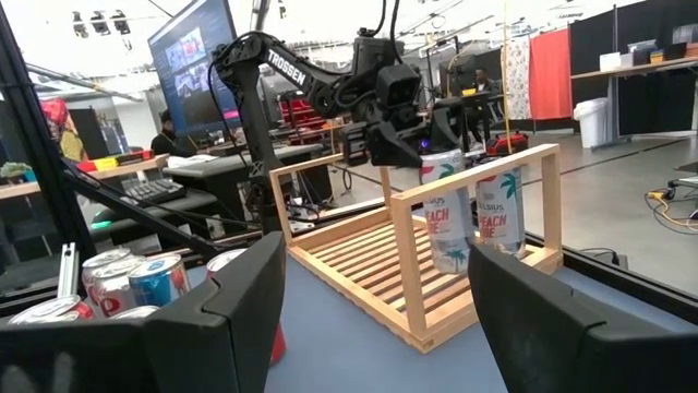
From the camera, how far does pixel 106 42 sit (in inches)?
172.72

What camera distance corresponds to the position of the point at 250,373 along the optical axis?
63 millimetres

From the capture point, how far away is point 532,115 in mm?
5576

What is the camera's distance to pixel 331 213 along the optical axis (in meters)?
0.876

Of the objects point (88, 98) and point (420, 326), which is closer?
point (420, 326)

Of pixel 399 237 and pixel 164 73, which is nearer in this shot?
pixel 399 237

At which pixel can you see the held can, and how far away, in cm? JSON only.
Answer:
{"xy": [449, 213], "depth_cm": 41.8}

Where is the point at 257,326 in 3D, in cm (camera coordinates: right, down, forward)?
(-1.7, 2.3, 6.4)

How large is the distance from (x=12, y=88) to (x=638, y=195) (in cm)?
394.0

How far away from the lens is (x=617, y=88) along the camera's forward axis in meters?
4.831

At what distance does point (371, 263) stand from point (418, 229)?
5.88 inches

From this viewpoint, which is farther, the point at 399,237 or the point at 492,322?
the point at 399,237

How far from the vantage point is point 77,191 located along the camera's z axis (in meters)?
0.657

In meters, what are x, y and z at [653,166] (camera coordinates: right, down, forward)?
(3.217, -0.366, 3.754)

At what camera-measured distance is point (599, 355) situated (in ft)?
0.217

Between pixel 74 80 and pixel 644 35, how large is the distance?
699.7 cm

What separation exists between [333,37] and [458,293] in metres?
5.195

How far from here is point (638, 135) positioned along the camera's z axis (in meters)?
4.874
